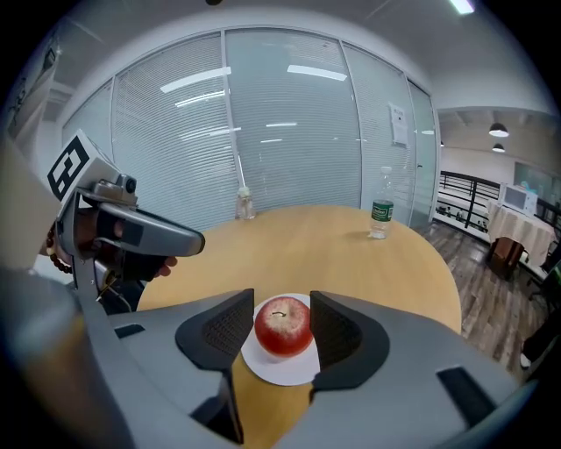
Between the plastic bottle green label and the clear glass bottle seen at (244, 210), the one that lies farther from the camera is the clear glass bottle.
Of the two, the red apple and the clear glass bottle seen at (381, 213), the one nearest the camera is the red apple.
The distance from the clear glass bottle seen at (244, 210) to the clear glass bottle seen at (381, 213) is 65.1 centimetres.
